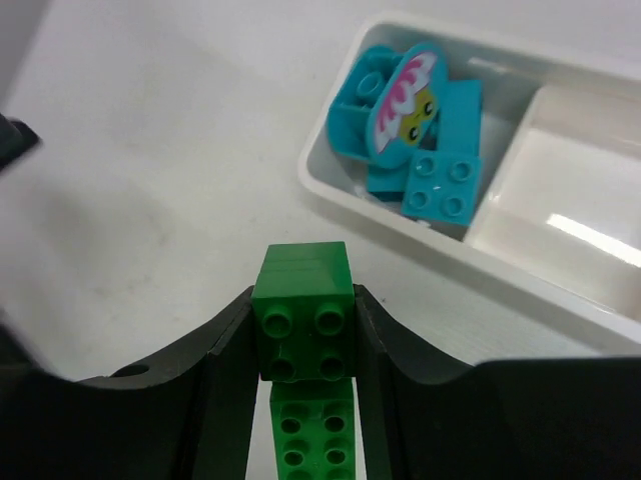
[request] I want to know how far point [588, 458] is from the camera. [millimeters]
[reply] Roughly 29 mm.
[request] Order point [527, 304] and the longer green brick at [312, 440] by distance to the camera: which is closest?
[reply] That would be the longer green brick at [312, 440].
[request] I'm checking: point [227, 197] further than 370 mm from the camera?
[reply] Nope
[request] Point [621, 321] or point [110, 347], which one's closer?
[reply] Point [621, 321] is closest.
